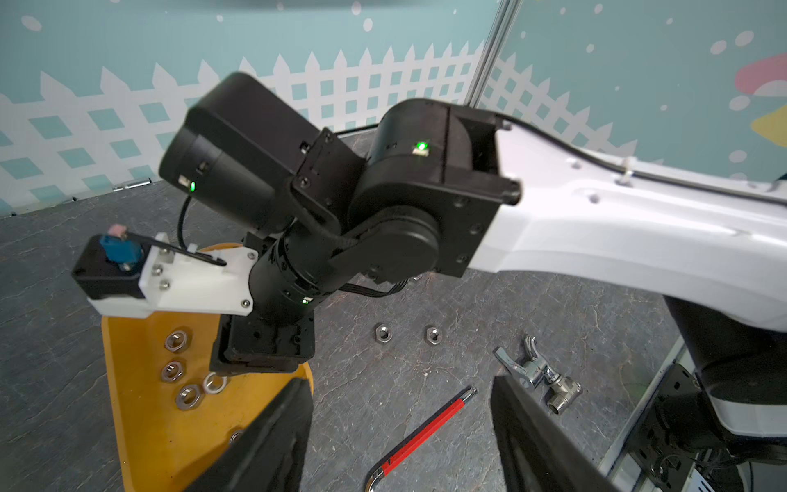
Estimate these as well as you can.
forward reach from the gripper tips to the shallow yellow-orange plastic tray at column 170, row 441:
11 cm.
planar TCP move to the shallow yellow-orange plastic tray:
Left by 25 cm and down by 23 cm.
